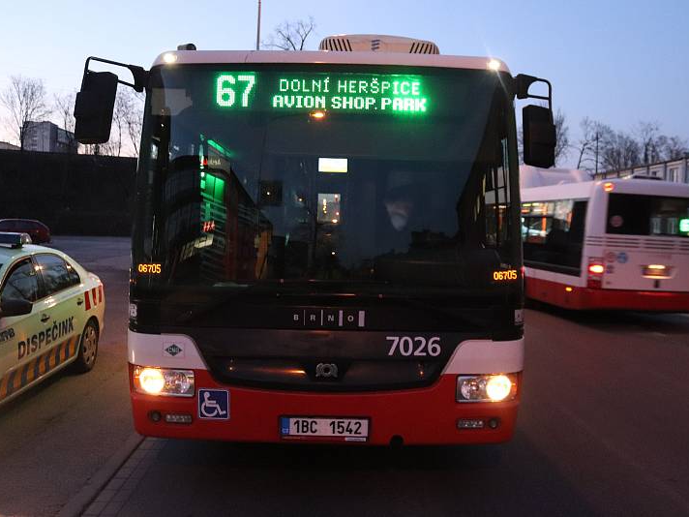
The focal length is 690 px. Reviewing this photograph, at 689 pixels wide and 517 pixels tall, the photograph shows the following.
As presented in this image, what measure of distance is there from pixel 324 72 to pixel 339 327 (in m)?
1.71

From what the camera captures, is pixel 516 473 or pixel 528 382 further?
pixel 528 382

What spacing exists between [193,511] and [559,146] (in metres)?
62.4

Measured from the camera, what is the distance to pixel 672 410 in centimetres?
737

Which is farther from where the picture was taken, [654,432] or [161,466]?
[654,432]

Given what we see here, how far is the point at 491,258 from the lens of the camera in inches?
177

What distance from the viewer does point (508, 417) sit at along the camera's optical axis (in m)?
4.54

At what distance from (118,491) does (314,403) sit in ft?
4.89

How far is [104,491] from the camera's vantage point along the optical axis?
4.61m

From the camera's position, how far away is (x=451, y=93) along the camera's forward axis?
4.60 m

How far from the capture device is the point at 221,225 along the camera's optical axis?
445 cm

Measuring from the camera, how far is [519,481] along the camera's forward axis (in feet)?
16.3

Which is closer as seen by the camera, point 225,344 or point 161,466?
point 225,344

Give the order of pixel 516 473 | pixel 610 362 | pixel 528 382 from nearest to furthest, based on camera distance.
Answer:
pixel 516 473 < pixel 528 382 < pixel 610 362

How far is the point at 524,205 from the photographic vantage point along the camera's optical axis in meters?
18.2

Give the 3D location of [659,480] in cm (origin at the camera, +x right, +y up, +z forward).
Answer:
(235, -165, 513)

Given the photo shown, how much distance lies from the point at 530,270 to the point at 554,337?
4.45 metres

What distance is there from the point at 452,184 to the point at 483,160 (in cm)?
27

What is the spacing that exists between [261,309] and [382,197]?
1.06 m

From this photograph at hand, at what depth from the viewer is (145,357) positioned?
14.6 feet

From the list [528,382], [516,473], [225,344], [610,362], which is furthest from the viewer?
[610,362]

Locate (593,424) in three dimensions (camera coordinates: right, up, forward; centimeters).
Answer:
(242, -161, 668)

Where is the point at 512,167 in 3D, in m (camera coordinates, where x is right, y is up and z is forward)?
(1.13, 0.61, 4.63)
